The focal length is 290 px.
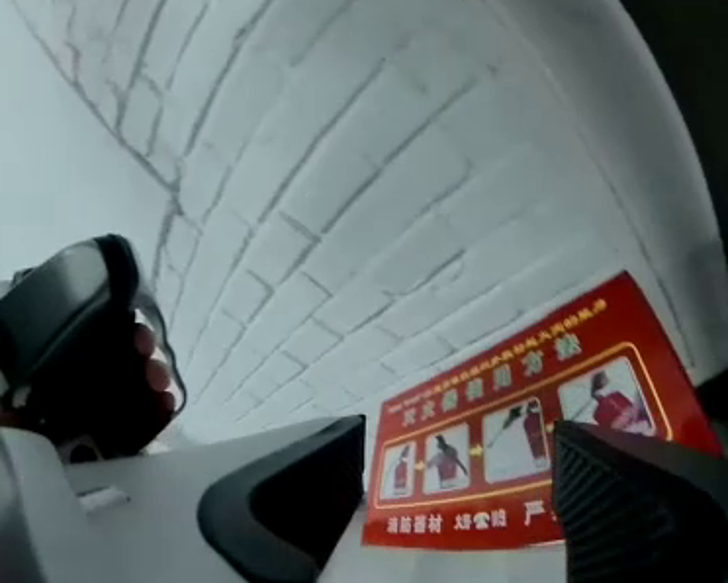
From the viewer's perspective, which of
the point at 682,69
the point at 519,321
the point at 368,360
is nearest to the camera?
the point at 682,69

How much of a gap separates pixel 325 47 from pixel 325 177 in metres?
0.123

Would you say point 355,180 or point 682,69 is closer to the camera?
point 682,69

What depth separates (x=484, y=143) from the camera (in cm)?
23.4

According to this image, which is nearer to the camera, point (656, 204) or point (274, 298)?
point (656, 204)

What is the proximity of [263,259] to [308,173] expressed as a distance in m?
0.144

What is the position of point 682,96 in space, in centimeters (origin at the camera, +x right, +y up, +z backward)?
(22.1, 15.2, -10.9)

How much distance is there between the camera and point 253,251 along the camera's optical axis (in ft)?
1.314

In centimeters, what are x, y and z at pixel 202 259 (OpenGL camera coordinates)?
(-24.0, 4.5, -44.1)

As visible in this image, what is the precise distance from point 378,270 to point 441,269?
2.97 inches

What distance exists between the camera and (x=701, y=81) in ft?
0.266

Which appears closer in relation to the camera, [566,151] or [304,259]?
[566,151]

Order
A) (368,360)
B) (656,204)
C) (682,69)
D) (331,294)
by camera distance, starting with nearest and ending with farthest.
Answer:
(682,69) < (656,204) < (331,294) < (368,360)

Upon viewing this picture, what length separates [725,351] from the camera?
0.770 feet

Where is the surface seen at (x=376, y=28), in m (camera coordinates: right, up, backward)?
(-0.005, 0.218, -0.203)

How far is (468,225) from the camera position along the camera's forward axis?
0.290m

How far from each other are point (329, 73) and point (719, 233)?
1.447 ft

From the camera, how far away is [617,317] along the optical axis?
0.576 ft

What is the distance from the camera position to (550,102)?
7.43 inches

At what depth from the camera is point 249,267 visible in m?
0.422

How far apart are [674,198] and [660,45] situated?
0.156m

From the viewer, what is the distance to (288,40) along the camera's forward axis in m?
0.230

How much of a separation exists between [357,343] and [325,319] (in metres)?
0.060
